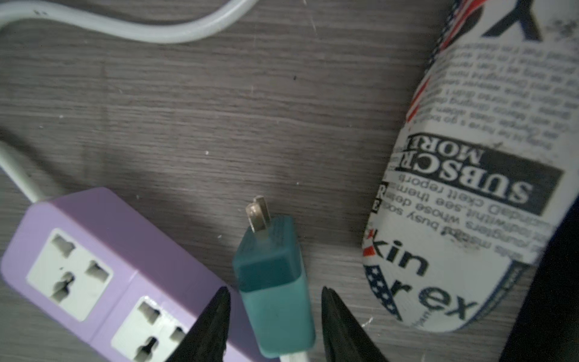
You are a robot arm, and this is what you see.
how far between the teal plug seen at x=275, y=282 and the purple power strip seen at x=93, y=266
Use mm.
86 mm
Estimate depth: the teal plug seen at x=275, y=282. Use mm.
77 mm
Which is nearer to the camera, would you say: the purple power strip seen at x=93, y=266 or the spot at pixel x=320, y=345?
The purple power strip seen at x=93, y=266
Camera-to-spot at pixel x=249, y=346 range in mm?
100 mm
How far is it from the spot at pixel x=172, y=256 over to the spot at pixel x=249, y=346 in mm?
58 mm
Am I right that the spot at pixel x=488, y=271 is closer to the camera than the spot at pixel x=118, y=186, or not?
Yes
Need the farther of the spot at pixel x=293, y=145 and the spot at pixel x=461, y=113 from the camera.
The spot at pixel x=293, y=145
